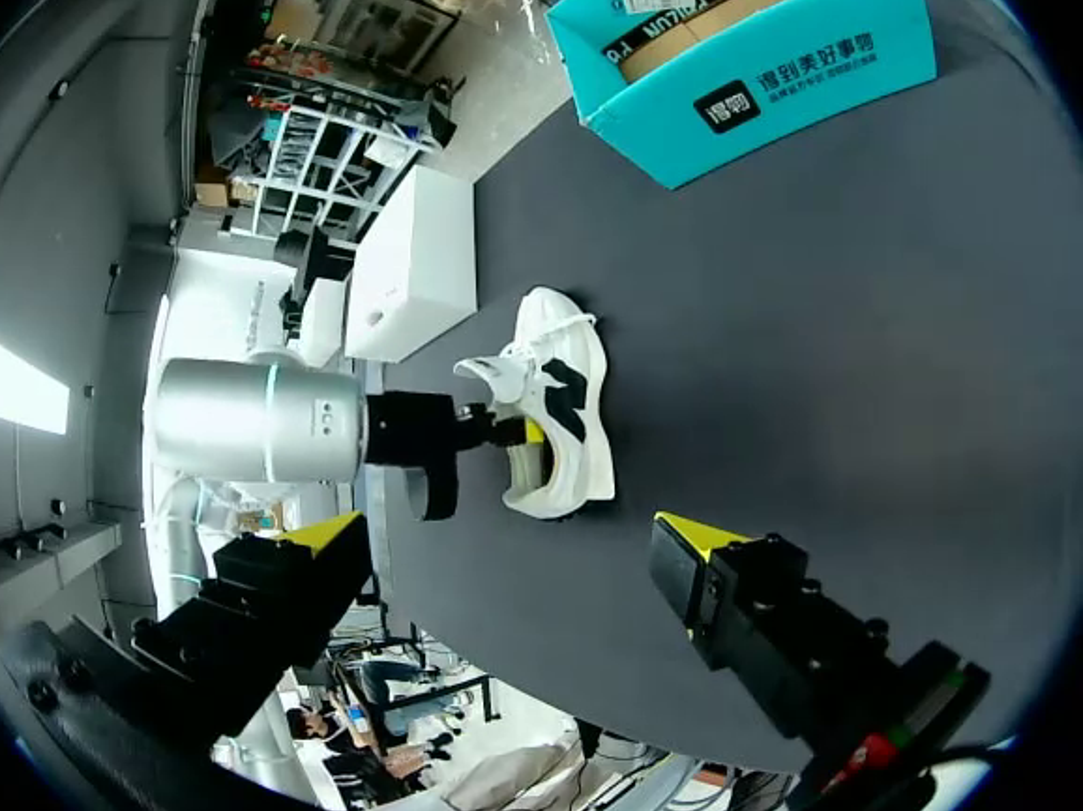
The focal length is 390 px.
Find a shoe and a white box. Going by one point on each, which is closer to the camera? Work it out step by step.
Shoe: at (544, 379), depth: about 42.0 cm
White box: at (415, 261), depth: about 63.3 cm
Compare the depths: 42.0 < 63.3
Answer: shoe
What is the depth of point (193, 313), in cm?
357.2
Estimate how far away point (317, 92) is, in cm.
226.8
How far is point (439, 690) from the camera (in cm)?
152.5
